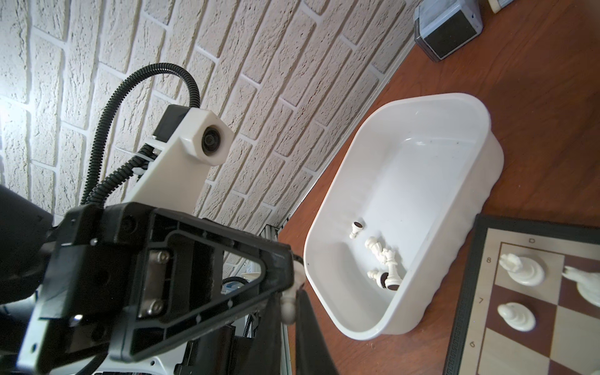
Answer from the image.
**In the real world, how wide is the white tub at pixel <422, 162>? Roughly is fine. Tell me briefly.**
The white tub at pixel <422, 162> is roughly 0.16 meters across.

